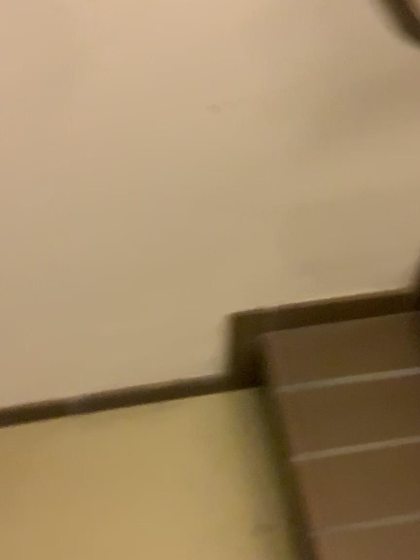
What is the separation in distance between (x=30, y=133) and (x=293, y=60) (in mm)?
274

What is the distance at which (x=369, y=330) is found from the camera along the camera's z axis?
3.95ft

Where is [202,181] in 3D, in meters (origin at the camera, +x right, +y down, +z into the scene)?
(-0.01, -0.11, 0.91)

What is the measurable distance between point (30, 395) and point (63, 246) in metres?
0.38

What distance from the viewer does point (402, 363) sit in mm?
1183

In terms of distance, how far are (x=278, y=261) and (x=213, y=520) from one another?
17.4 inches

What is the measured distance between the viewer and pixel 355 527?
1.04m

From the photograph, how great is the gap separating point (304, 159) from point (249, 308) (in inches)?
12.4

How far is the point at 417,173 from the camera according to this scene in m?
0.97

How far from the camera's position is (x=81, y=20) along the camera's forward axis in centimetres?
70

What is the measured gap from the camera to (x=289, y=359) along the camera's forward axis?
119 cm

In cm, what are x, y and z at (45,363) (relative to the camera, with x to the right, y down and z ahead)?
(-24, 12, 118)

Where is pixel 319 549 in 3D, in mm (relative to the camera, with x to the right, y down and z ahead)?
(145, 359, 1035)

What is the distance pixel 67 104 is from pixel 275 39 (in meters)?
0.21

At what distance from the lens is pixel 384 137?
0.90m

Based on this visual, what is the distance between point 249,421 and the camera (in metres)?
1.32

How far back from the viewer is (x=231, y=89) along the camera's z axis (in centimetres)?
80

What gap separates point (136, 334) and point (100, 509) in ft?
0.97
